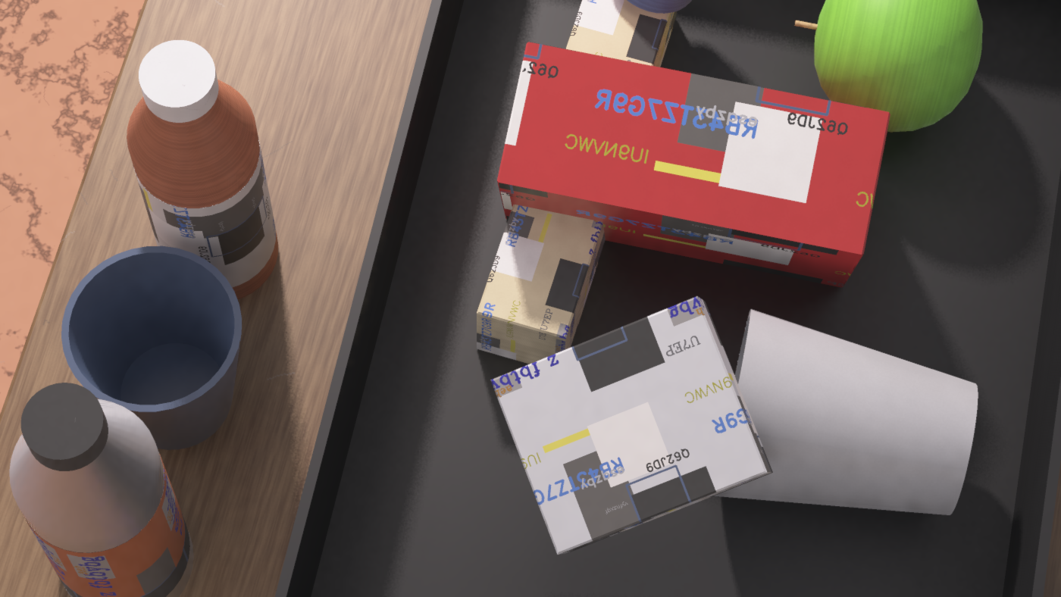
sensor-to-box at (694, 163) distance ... 1.00 meters.
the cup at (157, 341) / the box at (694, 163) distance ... 0.25 meters.
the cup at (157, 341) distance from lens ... 1.05 meters.
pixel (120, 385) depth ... 1.05 meters.
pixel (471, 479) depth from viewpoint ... 1.04 meters.
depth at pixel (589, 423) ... 0.95 meters.
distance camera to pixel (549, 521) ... 0.95 meters.
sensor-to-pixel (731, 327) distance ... 1.07 meters.
